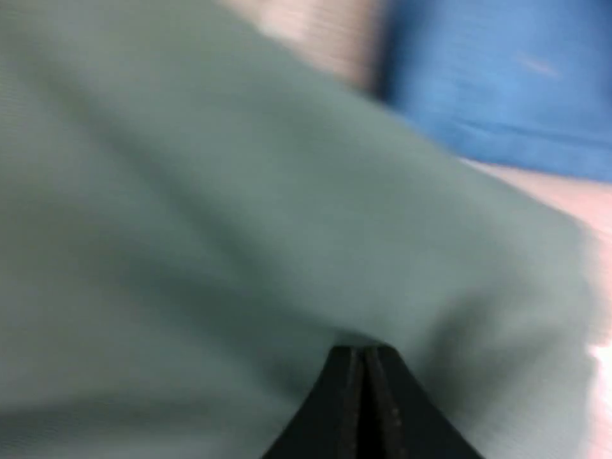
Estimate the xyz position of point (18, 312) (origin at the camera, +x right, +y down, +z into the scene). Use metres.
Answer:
(-0.059, 0.017, 0.125)

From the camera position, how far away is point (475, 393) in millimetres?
121

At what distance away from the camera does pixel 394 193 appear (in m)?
0.120

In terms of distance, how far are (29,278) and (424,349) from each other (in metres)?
0.084

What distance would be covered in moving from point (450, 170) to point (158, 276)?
66 mm

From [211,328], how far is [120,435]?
0.100 ft

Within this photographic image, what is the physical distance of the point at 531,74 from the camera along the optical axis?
12.1cm

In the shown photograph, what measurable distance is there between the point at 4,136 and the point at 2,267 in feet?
0.088

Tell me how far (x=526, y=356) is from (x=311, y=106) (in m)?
0.071

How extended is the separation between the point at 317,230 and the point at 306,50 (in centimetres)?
3.9

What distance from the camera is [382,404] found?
90 mm

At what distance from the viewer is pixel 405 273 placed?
12.1 centimetres

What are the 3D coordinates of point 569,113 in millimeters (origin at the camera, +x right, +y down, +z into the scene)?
(57, -25, 123)

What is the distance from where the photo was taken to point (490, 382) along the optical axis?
121 millimetres

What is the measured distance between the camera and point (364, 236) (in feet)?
0.393

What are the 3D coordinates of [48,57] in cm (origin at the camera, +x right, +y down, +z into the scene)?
(-5.0, -3.4, 11.7)

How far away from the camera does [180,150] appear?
4.65 inches

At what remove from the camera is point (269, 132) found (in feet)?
0.391
